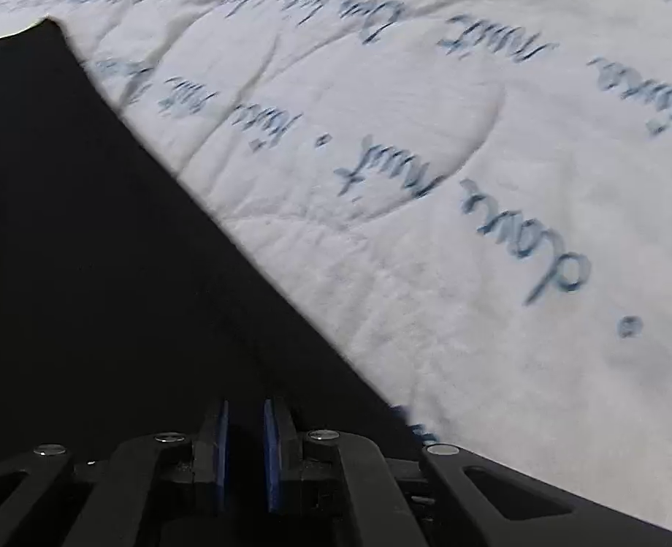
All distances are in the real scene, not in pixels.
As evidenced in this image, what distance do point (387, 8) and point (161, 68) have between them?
12.8 centimetres

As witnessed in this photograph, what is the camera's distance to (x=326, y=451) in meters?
0.096

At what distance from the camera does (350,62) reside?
19.9cm

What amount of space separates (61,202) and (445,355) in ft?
0.694

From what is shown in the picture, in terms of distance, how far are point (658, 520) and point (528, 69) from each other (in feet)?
0.442

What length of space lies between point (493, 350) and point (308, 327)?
56 mm

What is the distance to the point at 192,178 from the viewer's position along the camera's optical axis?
212 mm

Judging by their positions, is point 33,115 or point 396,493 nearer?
point 396,493

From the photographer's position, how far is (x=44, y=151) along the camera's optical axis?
284 mm

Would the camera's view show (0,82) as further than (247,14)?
Yes

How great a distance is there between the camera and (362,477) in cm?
8.1

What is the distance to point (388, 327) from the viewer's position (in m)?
0.149

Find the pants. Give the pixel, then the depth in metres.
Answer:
(78, 262), 0.228 metres

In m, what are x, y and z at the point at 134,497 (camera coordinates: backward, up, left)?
(-0.070, -0.032, 0.028)

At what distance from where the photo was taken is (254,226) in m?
0.187

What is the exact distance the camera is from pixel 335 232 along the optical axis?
0.170 metres

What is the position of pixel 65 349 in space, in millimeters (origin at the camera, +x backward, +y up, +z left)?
(-203, -32, 111)

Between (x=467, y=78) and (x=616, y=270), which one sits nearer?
(x=616, y=270)
